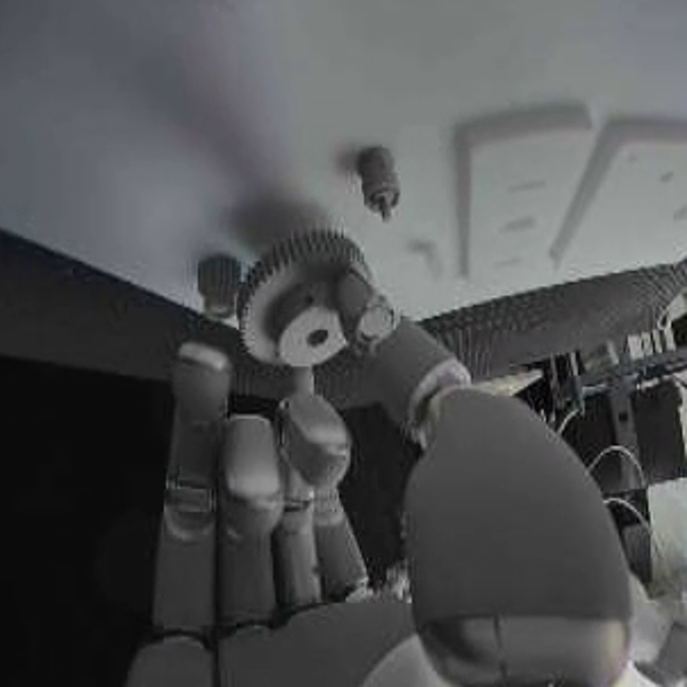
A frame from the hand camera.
please estimate depth for the spot at column 285, row 85
(A) 0.015 m
(B) 0.046 m
(C) 0.080 m
(D) 0.026 m

(C) 0.080 m

please estimate depth for the small grey gear at column 308, row 305
(A) 0.235 m
(B) 0.118 m

(B) 0.118 m

please estimate depth for the spot at column 335, row 228
(A) 0.273 m
(B) 0.142 m
(C) 0.074 m
(D) 0.039 m

(B) 0.142 m

please estimate depth for the spot at column 251, row 130
(A) 0.092 m
(B) 0.185 m

(A) 0.092 m

please estimate depth for the spot at column 349, row 83
(A) 0.083 m
(B) 0.201 m
(C) 0.129 m

(A) 0.083 m

please estimate depth for the spot at column 396, row 194
(A) 0.106 m
(B) 0.055 m
(C) 0.205 m

(A) 0.106 m

Is the spot at column 369, row 262 more distant from the camera than 0.1 m?
(A) Yes
(B) No

(A) Yes

